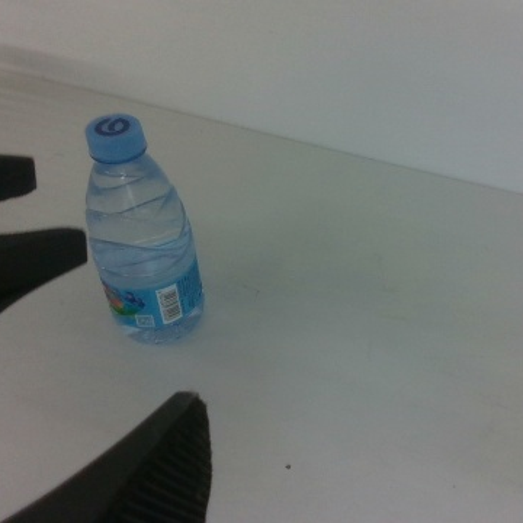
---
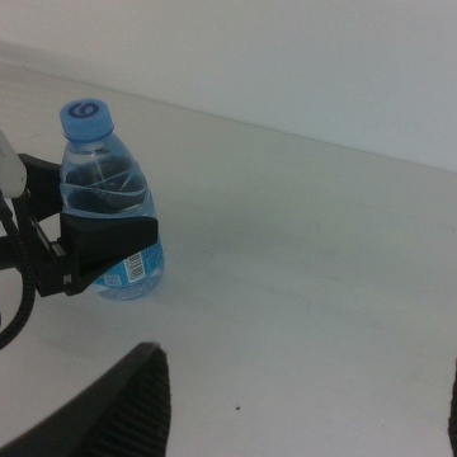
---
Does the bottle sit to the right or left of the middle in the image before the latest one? Left.
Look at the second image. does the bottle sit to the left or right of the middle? Left.
